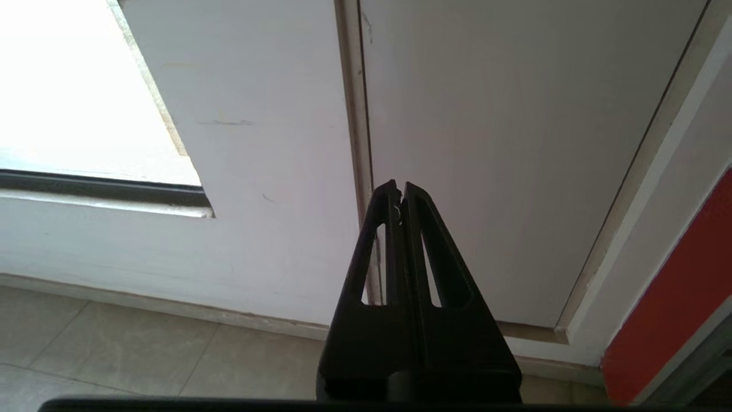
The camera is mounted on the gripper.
Which object has the greater depth, the spot at <267, 234> or the spot at <555, 187>? Answer in JSON. -> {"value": "spot at <267, 234>"}
Which object has the greater depth, the spot at <234, 237> or the spot at <218, 367>? Answer in JSON. -> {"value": "spot at <218, 367>"}
Which object has the greater depth, the spot at <28, 389> or the spot at <261, 160>? Answer in JSON. -> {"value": "spot at <28, 389>"}
